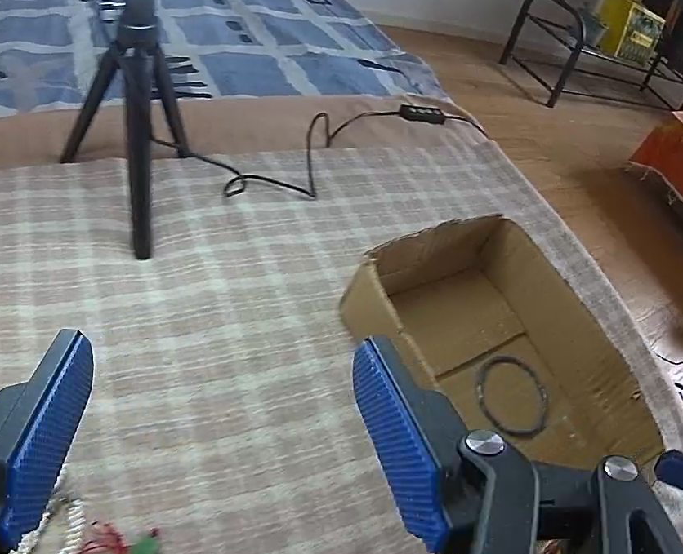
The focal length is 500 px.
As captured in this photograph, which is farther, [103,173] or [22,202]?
[103,173]

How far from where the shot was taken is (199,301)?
0.354m

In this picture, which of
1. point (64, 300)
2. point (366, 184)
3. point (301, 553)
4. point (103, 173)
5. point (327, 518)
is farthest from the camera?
point (366, 184)

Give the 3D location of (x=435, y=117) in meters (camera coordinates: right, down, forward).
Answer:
(0.131, -0.206, 0.644)

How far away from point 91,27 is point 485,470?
767 millimetres

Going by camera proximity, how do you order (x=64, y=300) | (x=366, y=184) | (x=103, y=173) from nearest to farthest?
(x=64, y=300) → (x=103, y=173) → (x=366, y=184)

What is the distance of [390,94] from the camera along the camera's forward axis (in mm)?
689

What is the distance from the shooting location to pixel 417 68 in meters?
0.784

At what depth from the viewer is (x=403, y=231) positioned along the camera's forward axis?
0.480 metres

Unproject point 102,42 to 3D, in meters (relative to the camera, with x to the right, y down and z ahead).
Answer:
(-0.323, -0.328, 0.589)

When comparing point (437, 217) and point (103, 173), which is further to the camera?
point (437, 217)

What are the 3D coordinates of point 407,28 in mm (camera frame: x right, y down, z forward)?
(306, -978, 1852)

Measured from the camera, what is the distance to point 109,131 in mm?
440

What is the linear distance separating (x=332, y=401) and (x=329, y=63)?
0.549 meters

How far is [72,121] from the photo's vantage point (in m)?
0.435

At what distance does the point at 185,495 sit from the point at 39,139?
1.171ft

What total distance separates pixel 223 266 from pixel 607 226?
1.277 metres

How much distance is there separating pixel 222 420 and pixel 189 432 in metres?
0.023

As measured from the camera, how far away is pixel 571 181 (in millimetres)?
1413

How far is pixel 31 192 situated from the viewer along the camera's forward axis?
36.3 cm

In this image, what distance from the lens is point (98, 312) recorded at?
0.322m

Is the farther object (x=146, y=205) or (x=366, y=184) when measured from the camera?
(x=366, y=184)

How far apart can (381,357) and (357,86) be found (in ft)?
2.079
